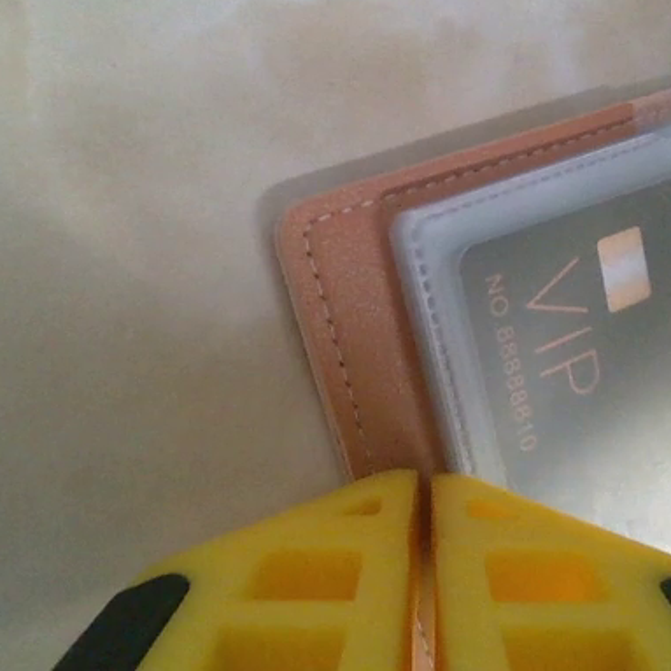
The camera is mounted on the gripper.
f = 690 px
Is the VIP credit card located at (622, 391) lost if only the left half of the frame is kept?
yes

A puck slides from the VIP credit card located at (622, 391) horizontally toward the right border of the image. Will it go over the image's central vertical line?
no

